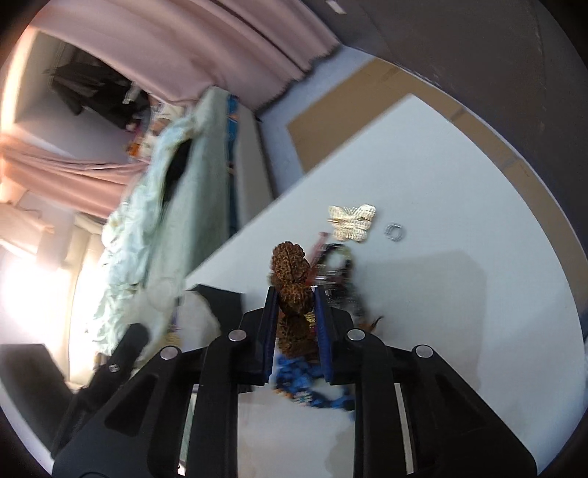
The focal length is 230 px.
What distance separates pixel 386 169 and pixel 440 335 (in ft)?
0.449

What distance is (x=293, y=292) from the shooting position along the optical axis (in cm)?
11.8

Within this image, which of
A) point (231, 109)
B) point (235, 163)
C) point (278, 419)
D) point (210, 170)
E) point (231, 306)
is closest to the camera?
point (278, 419)

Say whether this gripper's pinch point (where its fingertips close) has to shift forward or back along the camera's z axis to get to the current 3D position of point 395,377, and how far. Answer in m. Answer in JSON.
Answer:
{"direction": "back", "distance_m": 0.066}

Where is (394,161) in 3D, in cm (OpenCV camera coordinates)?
(8.5, -6.4, 17.3)

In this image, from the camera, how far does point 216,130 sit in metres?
0.834

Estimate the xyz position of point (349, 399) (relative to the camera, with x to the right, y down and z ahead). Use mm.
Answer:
(38, 115, 125)

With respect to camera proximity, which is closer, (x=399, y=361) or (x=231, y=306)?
(x=399, y=361)

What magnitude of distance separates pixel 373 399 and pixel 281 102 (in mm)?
1661

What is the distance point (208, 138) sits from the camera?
754 millimetres

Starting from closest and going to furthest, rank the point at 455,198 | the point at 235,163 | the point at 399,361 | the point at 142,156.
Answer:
the point at 399,361 < the point at 455,198 < the point at 235,163 < the point at 142,156

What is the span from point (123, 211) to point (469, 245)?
1.633 m

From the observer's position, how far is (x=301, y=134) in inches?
42.62

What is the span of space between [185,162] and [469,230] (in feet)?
2.646

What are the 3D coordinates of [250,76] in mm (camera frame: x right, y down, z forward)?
(-284, -1035, 1184)

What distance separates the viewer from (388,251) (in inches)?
6.16

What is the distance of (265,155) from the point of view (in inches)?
49.29

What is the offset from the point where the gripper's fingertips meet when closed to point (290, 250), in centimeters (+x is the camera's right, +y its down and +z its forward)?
(-0.4, -2.7, 1.3)

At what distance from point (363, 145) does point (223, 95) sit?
4.438ft

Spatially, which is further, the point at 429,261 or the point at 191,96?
the point at 191,96

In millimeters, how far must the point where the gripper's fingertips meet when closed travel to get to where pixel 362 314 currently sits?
58

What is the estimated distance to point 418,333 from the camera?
12.2cm

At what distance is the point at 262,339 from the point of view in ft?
0.262

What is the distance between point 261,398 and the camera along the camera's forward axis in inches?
7.31

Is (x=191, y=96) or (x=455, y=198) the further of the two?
(x=191, y=96)

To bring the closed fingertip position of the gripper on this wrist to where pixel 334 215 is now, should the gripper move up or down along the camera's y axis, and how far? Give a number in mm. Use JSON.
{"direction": "up", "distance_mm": 54}

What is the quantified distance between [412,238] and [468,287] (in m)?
0.054
